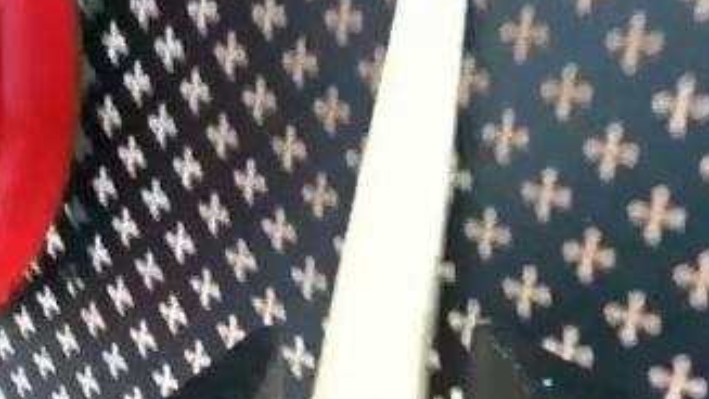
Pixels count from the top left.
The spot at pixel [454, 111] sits 118 mm from the camera.
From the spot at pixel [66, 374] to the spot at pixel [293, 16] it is 108 mm.
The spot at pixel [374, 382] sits 119 mm from the camera.
